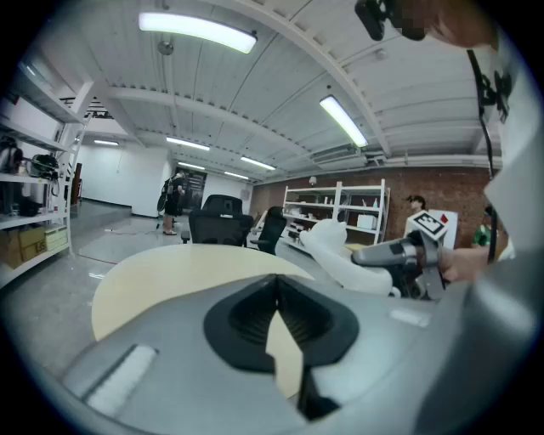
Please tell me whether the spot at (x=331, y=268) or the spot at (x=371, y=188) is farther from the camera. Answer in JSON.
=> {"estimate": "spot at (x=371, y=188)"}
what is distance of the spot at (x=232, y=186) to the camera
In metres, please. Answer in JSON.
=> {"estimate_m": 5.54}
Could you estimate how far the spot at (x=253, y=161) is from the camera? In metres, please. Answer in JSON.
=> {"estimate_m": 3.83}
How much is the distance from the spot at (x=304, y=257) to the spot at (x=371, y=188)? In metres, please. Answer in JSON.
=> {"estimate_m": 2.27}
So which is further, the spot at (x=229, y=173) or the spot at (x=304, y=257)? Answer in JSON.
=> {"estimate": "spot at (x=229, y=173)"}
Where along the depth axis is the spot at (x=252, y=268), counting from the camera? In metres, please. Answer in JSON.
=> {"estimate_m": 0.70}
